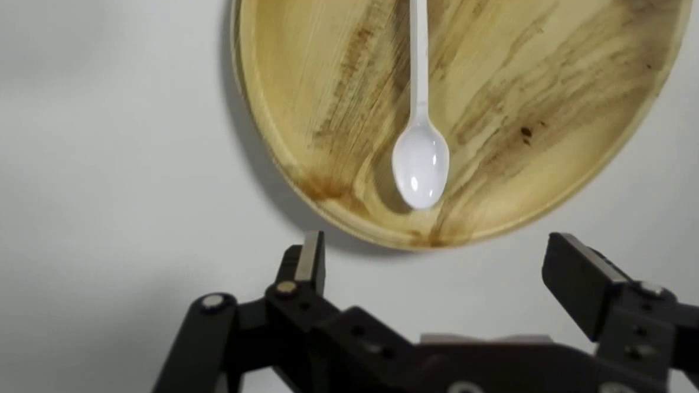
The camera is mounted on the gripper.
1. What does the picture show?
A white spoon lies on a round wooden-looking plate on a pale surface, with a black gripper in the foreground.
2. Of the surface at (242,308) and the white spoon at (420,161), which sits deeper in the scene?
It's the white spoon at (420,161).
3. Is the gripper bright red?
No, it's black.
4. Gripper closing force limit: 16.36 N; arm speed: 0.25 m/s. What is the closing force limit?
The gripper closing force limit is 16.36 N.
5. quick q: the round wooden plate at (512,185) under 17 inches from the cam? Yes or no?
yes
